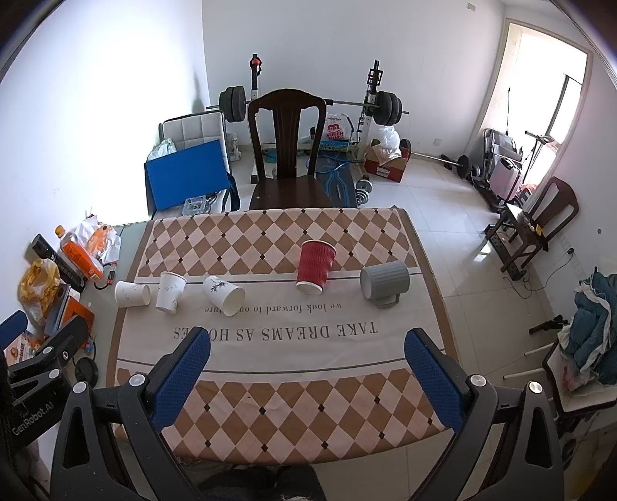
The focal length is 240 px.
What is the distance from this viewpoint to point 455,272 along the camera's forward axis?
156.6 cm

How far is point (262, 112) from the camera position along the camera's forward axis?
79.20 inches

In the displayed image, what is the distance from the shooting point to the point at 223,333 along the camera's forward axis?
1.721 feet

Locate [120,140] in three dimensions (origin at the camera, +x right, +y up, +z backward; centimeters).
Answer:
(-86.2, 56.3, -73.4)

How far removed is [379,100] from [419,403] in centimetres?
218.3

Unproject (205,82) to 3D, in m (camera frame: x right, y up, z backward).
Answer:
(-0.985, 1.751, -1.662)

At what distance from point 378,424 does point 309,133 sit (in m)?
2.345

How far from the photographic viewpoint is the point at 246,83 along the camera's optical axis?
177.1 cm

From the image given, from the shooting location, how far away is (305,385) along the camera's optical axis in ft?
1.531

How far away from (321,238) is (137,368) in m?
0.633

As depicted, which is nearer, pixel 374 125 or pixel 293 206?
pixel 293 206

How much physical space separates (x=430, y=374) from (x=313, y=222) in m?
0.677

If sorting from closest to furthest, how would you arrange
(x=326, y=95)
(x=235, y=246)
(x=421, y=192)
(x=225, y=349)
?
1. (x=225, y=349)
2. (x=235, y=246)
3. (x=326, y=95)
4. (x=421, y=192)

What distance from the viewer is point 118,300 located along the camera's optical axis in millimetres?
482

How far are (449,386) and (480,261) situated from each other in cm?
213.3

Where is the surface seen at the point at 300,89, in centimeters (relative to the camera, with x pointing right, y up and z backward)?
(-6.1, 163.6, -181.6)

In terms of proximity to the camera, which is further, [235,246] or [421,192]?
[421,192]

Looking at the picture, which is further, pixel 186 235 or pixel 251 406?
pixel 186 235

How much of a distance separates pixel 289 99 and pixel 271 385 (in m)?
1.305

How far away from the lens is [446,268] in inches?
62.20

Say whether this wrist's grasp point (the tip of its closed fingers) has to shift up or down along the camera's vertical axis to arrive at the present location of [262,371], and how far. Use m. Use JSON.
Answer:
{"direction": "down", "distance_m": 0.205}

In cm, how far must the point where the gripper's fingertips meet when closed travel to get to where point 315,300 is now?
46.3

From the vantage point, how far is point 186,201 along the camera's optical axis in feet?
3.872

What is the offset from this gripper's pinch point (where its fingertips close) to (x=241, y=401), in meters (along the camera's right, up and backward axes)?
(-0.140, -0.263, -0.307)

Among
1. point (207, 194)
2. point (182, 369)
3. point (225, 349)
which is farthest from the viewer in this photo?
point (207, 194)

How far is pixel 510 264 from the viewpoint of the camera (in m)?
1.573

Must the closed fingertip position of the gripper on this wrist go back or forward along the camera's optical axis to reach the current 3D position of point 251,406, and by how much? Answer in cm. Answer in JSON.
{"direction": "forward", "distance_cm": 30.1}
